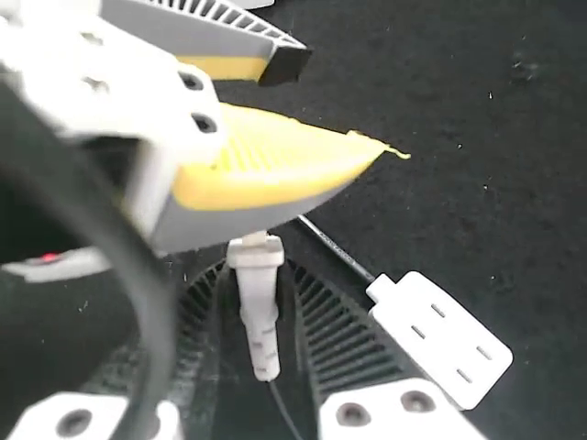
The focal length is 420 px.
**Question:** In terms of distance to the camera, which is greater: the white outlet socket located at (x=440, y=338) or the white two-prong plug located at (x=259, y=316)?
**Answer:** the white outlet socket

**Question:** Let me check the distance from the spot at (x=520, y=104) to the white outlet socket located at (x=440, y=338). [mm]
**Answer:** roughly 154 mm

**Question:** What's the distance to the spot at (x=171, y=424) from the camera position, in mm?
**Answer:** roughly 71 mm

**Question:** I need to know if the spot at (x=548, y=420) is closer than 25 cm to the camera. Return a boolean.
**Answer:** true

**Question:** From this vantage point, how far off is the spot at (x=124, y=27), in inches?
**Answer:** roughly 3.7 in

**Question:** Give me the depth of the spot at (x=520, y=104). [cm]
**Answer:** roughly 23.6 cm

